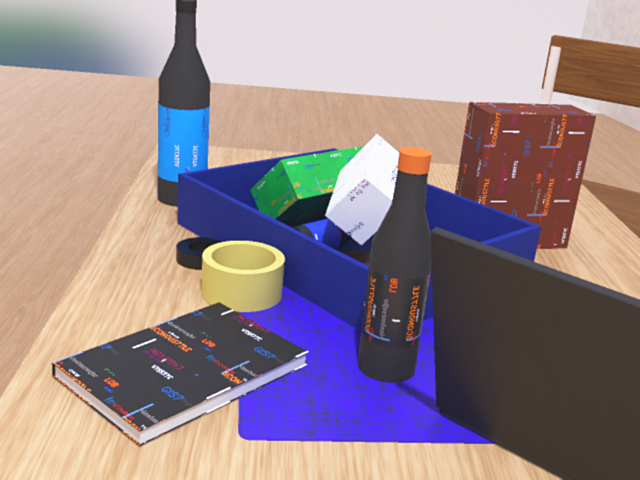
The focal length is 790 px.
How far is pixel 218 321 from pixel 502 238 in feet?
1.22

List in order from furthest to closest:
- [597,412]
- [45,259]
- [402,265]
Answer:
[45,259] > [402,265] > [597,412]

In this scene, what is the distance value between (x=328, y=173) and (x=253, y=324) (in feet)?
1.14

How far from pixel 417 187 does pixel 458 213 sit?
16.02 inches

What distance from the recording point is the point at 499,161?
3.580 feet

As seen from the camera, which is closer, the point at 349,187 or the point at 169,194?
the point at 349,187

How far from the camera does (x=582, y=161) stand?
1125mm

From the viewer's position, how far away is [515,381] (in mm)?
651

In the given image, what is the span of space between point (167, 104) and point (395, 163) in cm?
35.4

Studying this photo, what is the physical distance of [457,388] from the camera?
708mm

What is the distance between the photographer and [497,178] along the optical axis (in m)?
1.10

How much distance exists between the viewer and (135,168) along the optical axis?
3.51 metres

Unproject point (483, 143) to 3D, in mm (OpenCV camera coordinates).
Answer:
(223, -132, 1077)

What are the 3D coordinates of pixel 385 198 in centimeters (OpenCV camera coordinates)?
(7.9, -5.0, 95.5)

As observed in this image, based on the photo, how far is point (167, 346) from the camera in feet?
2.58

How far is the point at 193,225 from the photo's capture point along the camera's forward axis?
1.10 metres

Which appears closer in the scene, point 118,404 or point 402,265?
point 118,404
